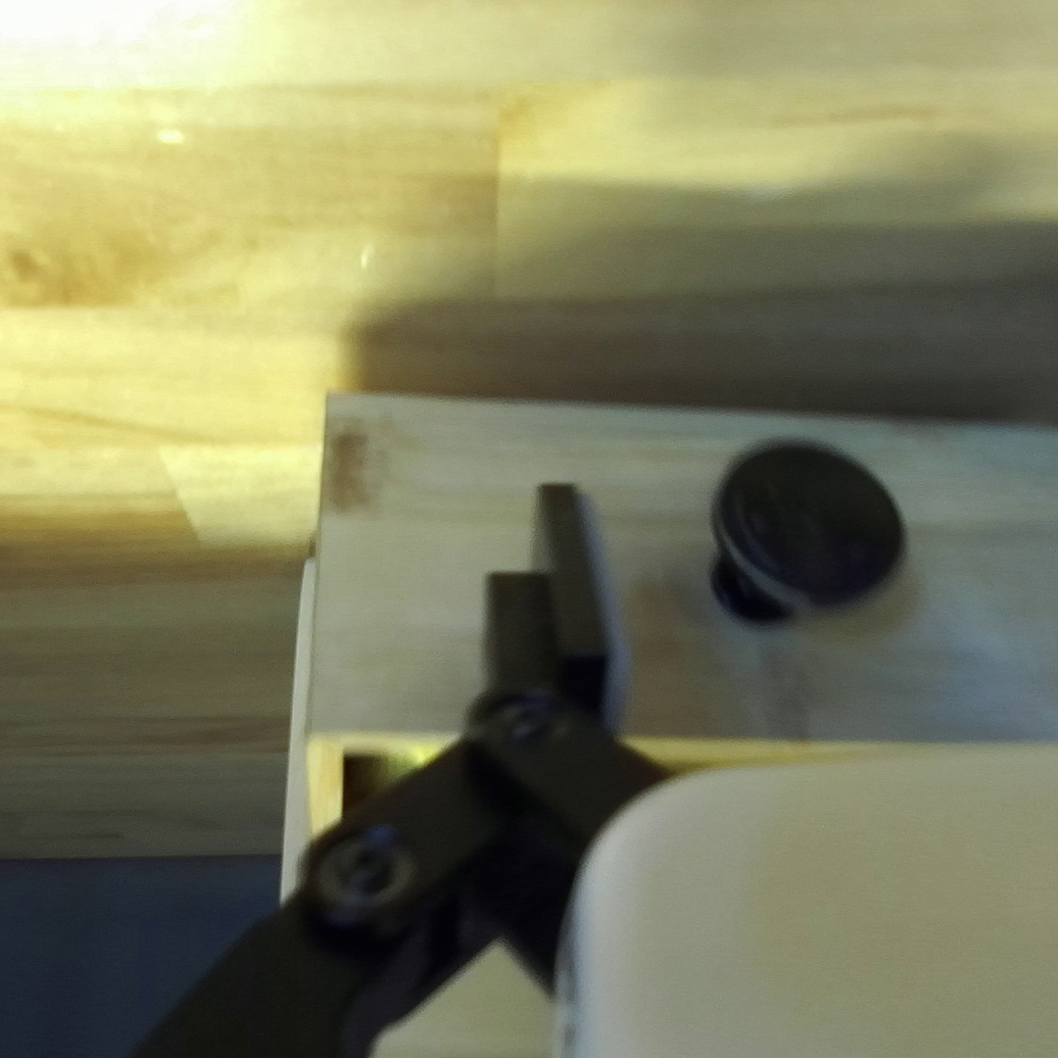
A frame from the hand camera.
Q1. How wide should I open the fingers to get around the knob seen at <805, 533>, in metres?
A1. 0.031

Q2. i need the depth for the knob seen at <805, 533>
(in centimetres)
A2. 16.3

